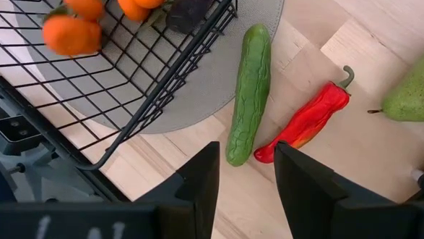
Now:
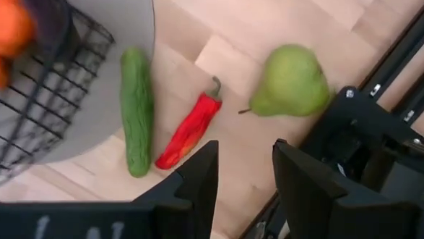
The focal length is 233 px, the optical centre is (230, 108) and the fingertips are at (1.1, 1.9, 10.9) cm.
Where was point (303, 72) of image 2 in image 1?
out of view
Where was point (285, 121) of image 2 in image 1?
[420, 131]
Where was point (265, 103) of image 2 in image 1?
[412, 104]
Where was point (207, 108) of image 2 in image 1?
[336, 100]
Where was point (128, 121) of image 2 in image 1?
[244, 100]
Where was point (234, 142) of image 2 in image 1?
[352, 145]
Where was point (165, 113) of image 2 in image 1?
[274, 100]
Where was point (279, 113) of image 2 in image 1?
out of view
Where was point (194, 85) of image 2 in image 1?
[315, 74]
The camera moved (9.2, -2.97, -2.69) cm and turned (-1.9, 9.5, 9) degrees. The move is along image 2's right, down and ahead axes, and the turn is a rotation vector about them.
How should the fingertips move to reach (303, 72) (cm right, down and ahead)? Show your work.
In image 1: out of view, so can't triangulate
Depth ≈ 22.7 cm
Right of the camera = (x - centre x) · depth / focal length = (303 - 230) · 22.7 / 233 = 7.1 cm
Down from the camera = (y - centre y) · depth / focal length = (72 - 108) · 22.7 / 233 = -3.5 cm
From the fingertips = (right, down, depth) - fingertips = (7.1, -3.5, 22.7) - (1.1, 1.9, 10.9) = (6.0, -5.4, 11.8) cm
If I closed now, would that point be between the fingertips? no
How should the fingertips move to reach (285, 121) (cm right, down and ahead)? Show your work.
In image 1: (420, 131)
Lens distortion: small
Corrected for the turn = (420, 131) rotated by (1.9, -9.5, -9) degrees = (363, 97)
Disparity in x = 363 - 285 = 78 px
Pixels from centre = 363 - 230 = 133 px
Depth = (focal length · move right - pixels from centre · move ahead) / disparity = (233 · 9.2 - 133 · (-2.69)) / 78 = (2143.6 - (-357.77)) / 78 = 2501.37 / 78 = 32.1 cm
Right of the camera = (x - centre x) · depth / focal length = (285 - 230) · 32.1 / 233 = 7.6 cm
Down from the camera = (y - centre y) · depth / focal length = (121 - 108) · 32.1 / 233 = 1.8 cm
From the fingertips = (right, down, depth) - fingertips = (7.6, 1.8, 32.1) - (1.1, 1.9, 10.9) = (6.5, -0.1, 21.2) cm
If I closed now, would that point be between the fingertips? no
